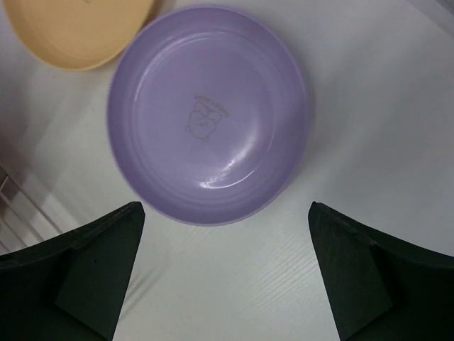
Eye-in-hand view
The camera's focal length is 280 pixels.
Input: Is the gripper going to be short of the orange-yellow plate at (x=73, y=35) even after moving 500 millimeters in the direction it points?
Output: No
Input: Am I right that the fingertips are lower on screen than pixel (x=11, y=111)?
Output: Yes
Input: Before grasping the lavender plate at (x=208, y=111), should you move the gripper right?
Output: No
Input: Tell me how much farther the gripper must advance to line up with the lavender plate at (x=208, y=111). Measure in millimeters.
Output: 148 millimeters
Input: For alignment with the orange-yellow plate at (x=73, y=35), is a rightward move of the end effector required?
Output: No
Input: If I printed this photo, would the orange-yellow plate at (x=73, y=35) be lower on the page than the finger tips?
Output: No
